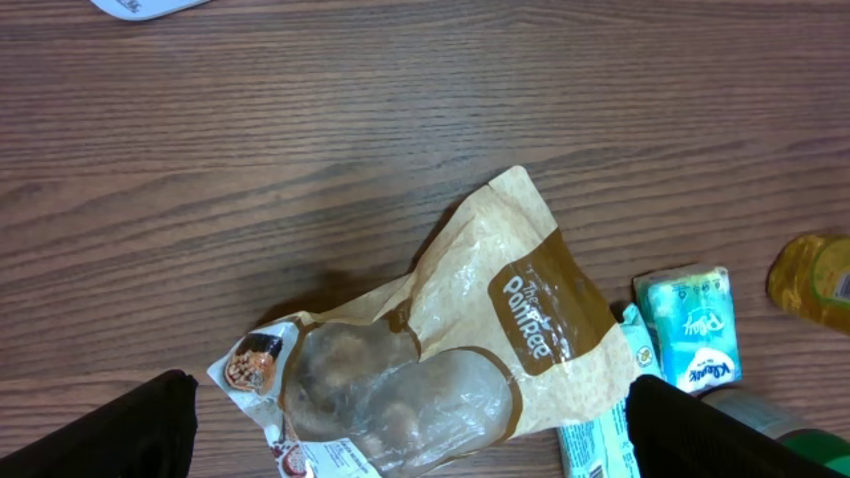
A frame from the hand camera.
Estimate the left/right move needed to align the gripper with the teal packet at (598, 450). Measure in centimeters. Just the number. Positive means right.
11.1
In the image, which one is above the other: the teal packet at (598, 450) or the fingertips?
the fingertips
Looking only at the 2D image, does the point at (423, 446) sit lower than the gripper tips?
yes
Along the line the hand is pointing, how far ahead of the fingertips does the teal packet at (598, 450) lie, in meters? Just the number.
0.119
